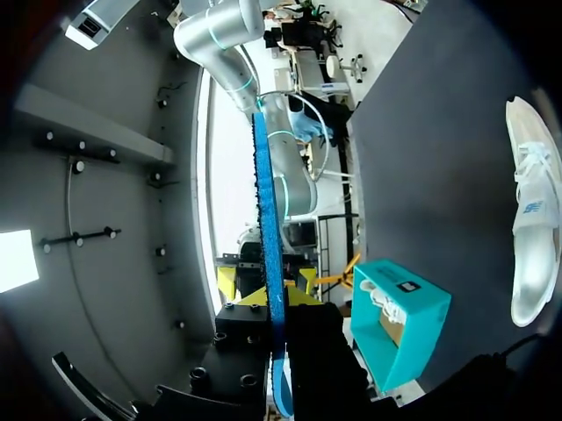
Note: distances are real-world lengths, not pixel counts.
Question: Checking: how far is the point at (241, 287) from the point at (349, 236)?
Answer: Looks like 310 centimeters.

Question: which is nearer, the point at (349, 236) or the point at (312, 164)
Answer: Going with the point at (312, 164).

Question: Which object lies further away from the lens, the point at (241, 287) or the point at (170, 189)?
Answer: The more distant is the point at (170, 189).

Question: Quick one: depth of the point at (172, 286)?
Answer: Depth: 286 centimeters.

Question: What depth would a depth sensor at the camera report for the point at (173, 317)?
Answer: Somewhere near 260 centimeters.

Question: The point at (172, 286) from the point at (173, 317), distance?
Answer: I'd say 61 centimeters.

Question: Guess how far the point at (223, 169) is from the lens.
Answer: About 317 centimeters.

